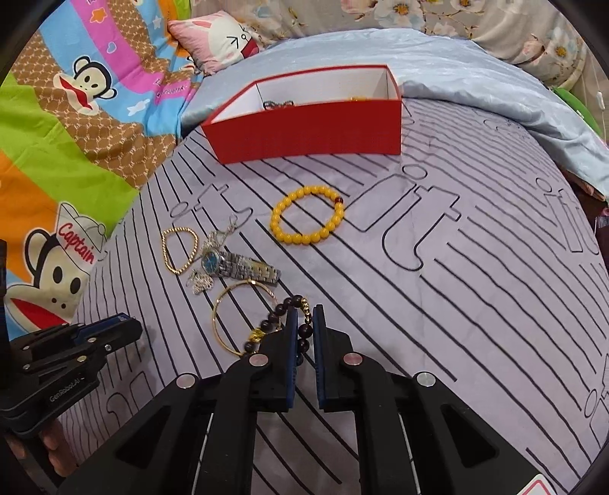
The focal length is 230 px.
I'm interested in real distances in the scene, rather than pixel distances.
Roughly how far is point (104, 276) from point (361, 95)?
47.5 cm

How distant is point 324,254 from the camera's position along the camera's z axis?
17.9 centimetres

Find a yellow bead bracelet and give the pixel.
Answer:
(309, 215)

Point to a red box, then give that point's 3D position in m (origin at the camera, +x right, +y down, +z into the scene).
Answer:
(309, 131), at (0.004, -0.132, 0.224)

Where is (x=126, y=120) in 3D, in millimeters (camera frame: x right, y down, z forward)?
(-416, -314, 360)

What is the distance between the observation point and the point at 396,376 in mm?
69

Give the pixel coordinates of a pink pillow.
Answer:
(225, 39)

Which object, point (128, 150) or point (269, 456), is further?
point (128, 150)

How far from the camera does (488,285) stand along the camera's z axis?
0.132 m

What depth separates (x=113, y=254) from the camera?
246 mm

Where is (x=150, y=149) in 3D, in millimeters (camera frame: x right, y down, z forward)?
(-353, -244, 411)

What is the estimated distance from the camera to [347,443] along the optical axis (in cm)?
10.5

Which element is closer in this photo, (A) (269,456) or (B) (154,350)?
(A) (269,456)

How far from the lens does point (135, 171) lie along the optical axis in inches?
15.37

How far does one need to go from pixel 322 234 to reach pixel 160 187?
0.278 meters

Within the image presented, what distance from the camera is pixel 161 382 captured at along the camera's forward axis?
0.476ft

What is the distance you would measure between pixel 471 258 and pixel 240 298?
0.181 meters

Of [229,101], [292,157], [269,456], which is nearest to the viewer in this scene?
[269,456]

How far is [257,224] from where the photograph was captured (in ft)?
0.692

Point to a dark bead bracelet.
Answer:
(304, 330)

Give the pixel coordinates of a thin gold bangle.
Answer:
(225, 323)

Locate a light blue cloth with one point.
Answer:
(476, 69)

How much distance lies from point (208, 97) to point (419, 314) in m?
0.584
